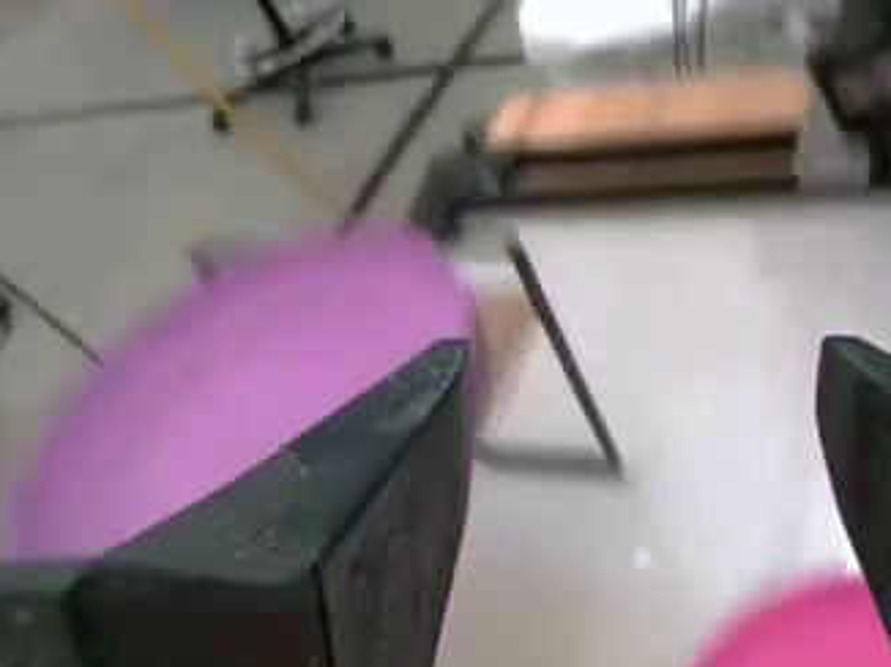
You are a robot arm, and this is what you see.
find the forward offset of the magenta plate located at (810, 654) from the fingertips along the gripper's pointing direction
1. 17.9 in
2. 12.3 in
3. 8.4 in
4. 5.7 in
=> 3
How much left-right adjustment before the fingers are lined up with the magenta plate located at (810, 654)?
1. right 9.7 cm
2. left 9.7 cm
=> 1
